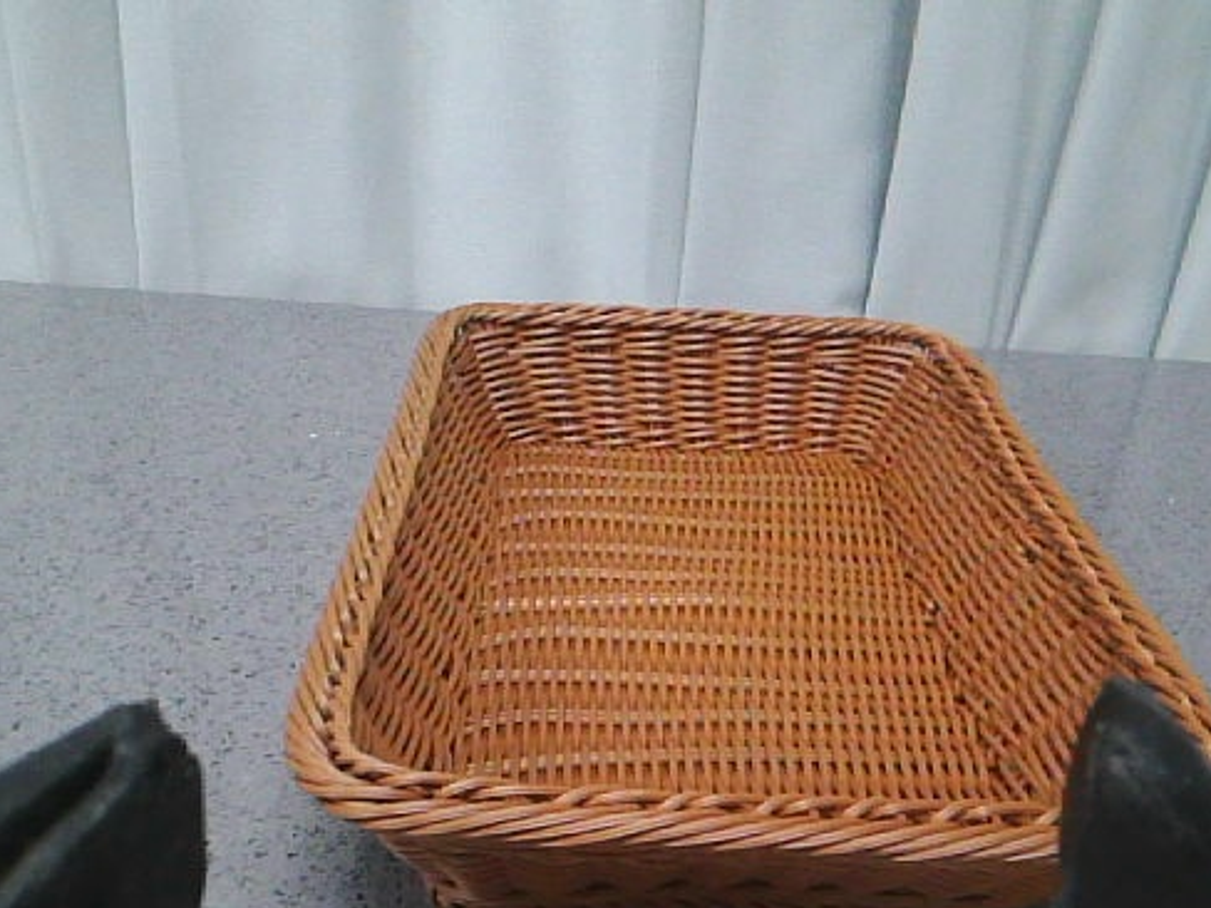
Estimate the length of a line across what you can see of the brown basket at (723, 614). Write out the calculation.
Actual size ~ 24.0 cm
Edges: (326, 612), (1145, 612)
Size in pixels = 1145 - 326 = 819 px
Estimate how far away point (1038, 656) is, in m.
0.39
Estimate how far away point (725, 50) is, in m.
0.66
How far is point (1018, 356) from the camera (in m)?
0.75
